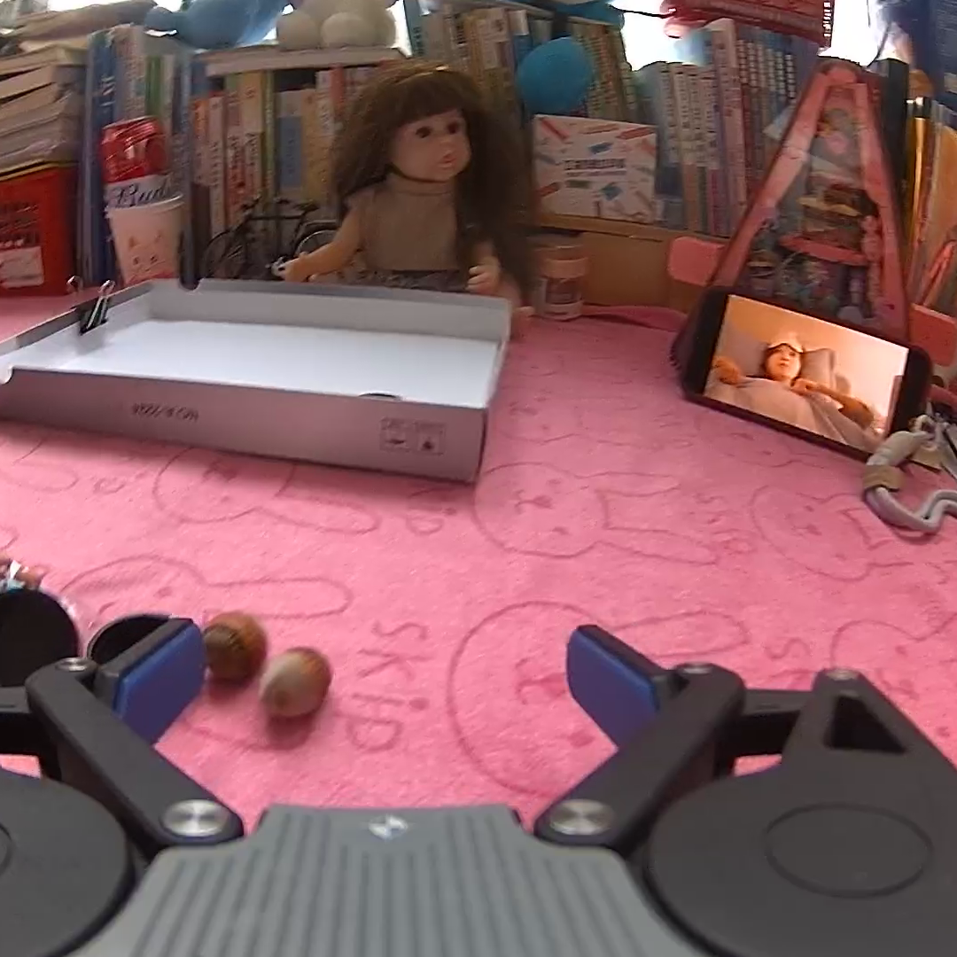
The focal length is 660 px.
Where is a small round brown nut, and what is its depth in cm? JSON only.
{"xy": [298, 675], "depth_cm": 16.7}
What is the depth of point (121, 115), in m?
0.59
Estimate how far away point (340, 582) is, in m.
0.23
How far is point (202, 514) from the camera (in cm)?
26.3
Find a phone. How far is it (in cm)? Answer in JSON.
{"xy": [820, 379], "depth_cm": 34.9}
